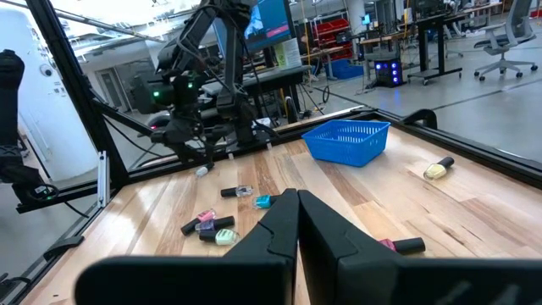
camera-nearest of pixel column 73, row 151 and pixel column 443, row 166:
pixel column 443, row 166
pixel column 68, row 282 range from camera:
40 cm
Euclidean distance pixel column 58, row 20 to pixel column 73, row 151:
377 cm
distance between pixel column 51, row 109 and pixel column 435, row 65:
587 cm
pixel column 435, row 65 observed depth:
471 cm
